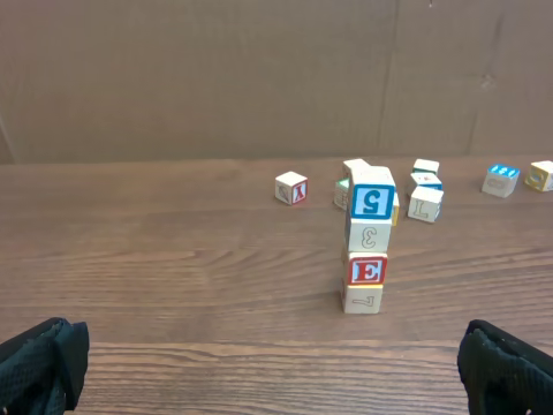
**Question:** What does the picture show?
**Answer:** Letter and number blocks sit on a brown wooden surface, some of them stacked, with a cardboard backdrop behind and dark gripper fingers at the lower corners.

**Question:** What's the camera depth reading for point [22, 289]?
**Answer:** 35.0 centimetres

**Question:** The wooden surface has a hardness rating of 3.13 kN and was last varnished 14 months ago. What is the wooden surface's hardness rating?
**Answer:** 3.13 kN

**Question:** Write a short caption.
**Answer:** Toy blocks stacked and scattered on a wooden surface.

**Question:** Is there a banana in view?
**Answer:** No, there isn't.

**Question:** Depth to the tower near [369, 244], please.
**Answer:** 29.4 centimetres

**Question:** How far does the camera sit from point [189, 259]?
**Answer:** 38.9 centimetres

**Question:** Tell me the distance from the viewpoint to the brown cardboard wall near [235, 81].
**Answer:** 57.2 centimetres

